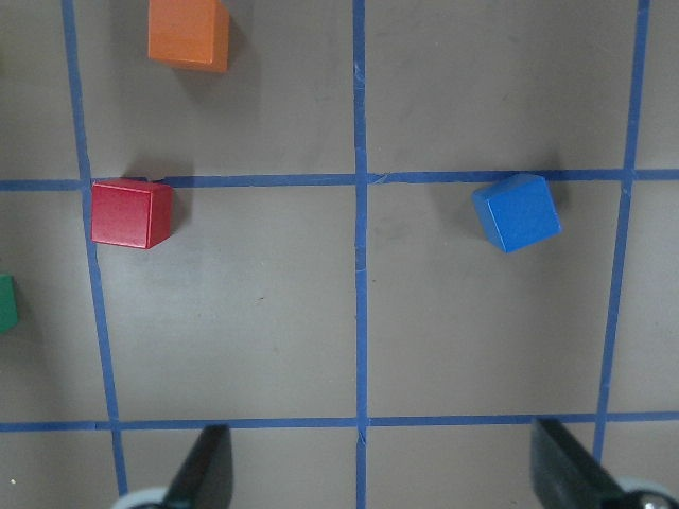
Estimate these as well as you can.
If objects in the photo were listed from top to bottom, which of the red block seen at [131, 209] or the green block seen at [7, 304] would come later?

the green block

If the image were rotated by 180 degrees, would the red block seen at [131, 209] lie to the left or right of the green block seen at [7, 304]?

left

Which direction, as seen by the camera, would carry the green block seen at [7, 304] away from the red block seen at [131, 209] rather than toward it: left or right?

left

